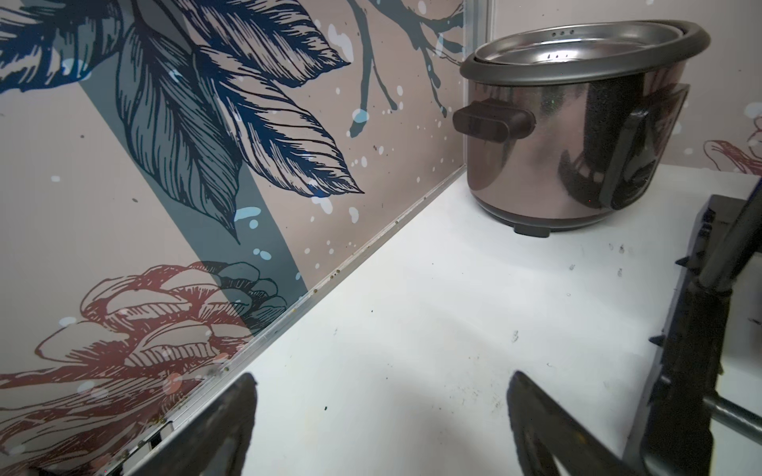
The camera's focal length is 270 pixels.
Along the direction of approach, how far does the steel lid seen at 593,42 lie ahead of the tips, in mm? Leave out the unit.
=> 305
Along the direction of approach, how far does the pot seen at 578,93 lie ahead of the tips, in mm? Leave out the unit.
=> 183
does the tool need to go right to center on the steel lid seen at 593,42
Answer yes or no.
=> yes
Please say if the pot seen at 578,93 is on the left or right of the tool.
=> right
